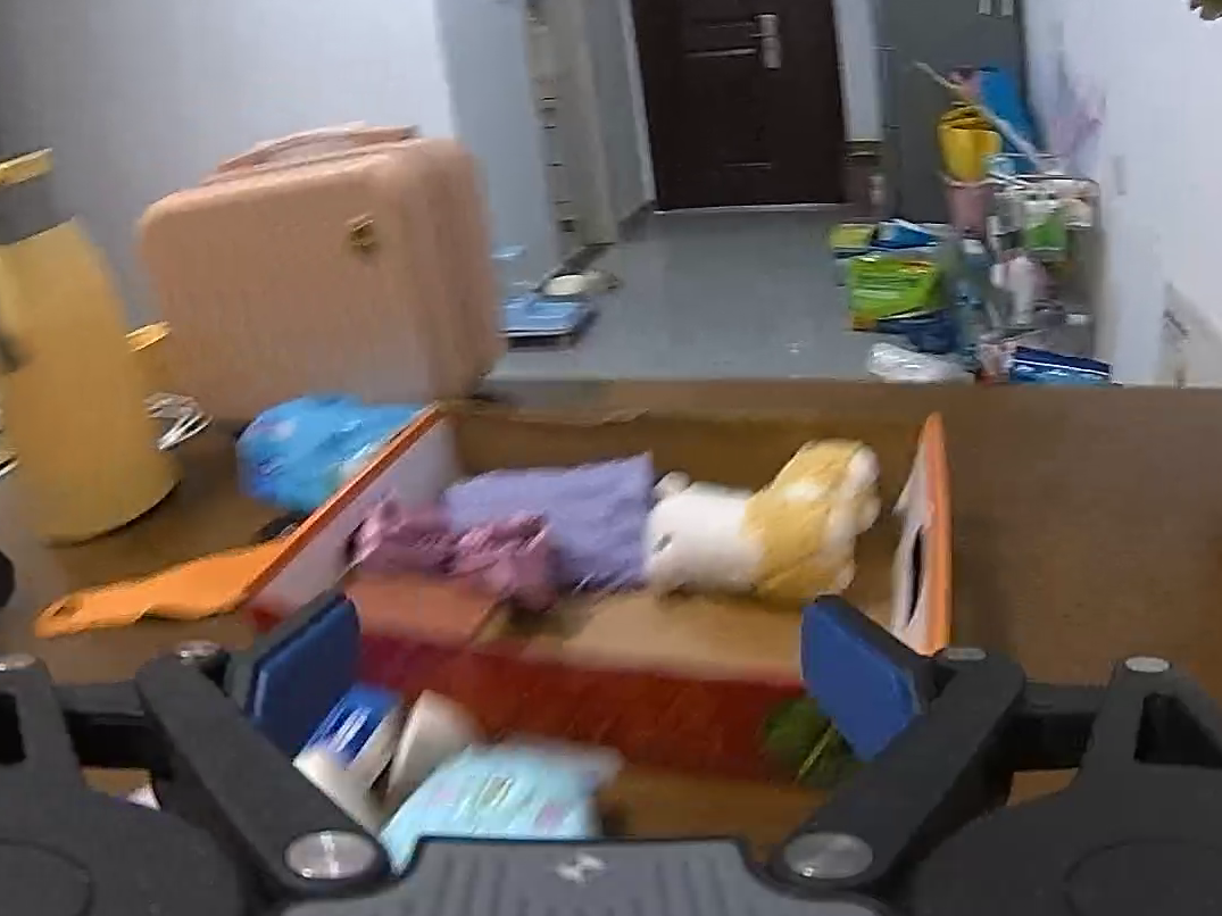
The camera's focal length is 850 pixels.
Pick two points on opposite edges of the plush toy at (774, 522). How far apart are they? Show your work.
Physical size ~ 12.8 cm
Edges: (647, 522), (874, 522)
Size in pixels = 874 - 647 = 227 px
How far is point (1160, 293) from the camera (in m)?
1.347
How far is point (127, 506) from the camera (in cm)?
63.0
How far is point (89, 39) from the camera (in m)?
3.146
